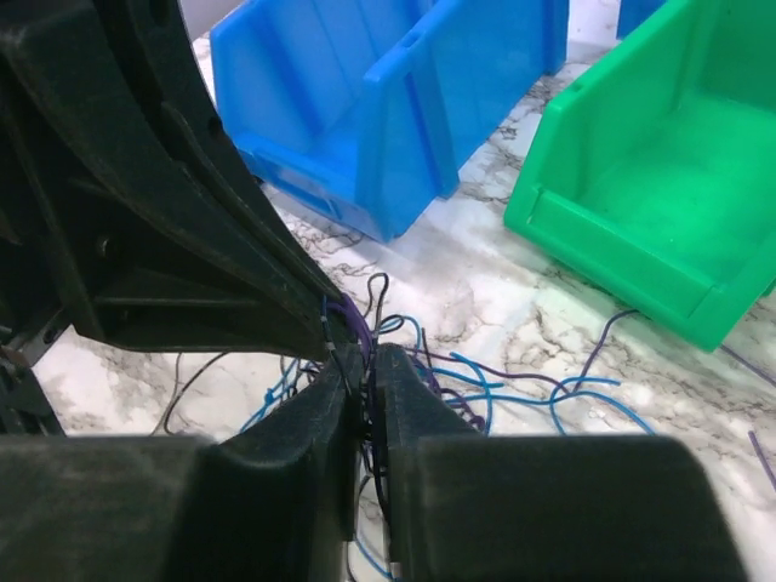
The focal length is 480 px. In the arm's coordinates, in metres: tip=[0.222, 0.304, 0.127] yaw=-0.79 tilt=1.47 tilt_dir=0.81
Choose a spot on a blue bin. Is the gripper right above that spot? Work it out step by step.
Blue bin: at (297, 66)
Where the gripper would land: (371, 356)
Error right in the image ≈ -0.075 m
Error up in the image ≈ 0.264 m
Image right, in the arm's axes = (cos(yaw), sin(yaw)) = (cos(-0.79), sin(-0.79)) = (0.704, -0.710)
Image up, in the arm's axes = (-sin(yaw), cos(yaw)) = (0.710, 0.704)
Move = error right × image right + error up × image up = -0.075 × (0.704, -0.710) + 0.264 × (0.710, 0.704) = (0.135, 0.239) m
New position = tip + move = (0.222, 0.304) + (0.135, 0.239) = (0.357, 0.543) m
Distance to move = √(0.135² + 0.239²) = 0.274 m
Lined up (within 0.02 m)? 0.274 ≥ 0.02, so no
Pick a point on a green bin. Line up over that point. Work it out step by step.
Green bin: at (645, 187)
Where the gripper would land: (371, 356)
Error right in the image ≈ 0.134 m
Error up in the image ≈ 0.143 m
Image right, in the arm's axes = (cos(yaw), sin(yaw)) = (cos(-0.79), sin(-0.79)) = (0.704, -0.710)
Image up, in the arm's axes = (-sin(yaw), cos(yaw)) = (0.710, 0.704)
Move = error right × image right + error up × image up = 0.134 × (0.704, -0.710) + 0.143 × (0.710, 0.704) = (0.196, 0.006) m
New position = tip + move = (0.222, 0.304) + (0.196, 0.006) = (0.418, 0.310) m
Distance to move = √(0.196² + 0.006²) = 0.196 m
Lined up to begin with (within 0.02 m)? 0.196 ≥ 0.02, so no
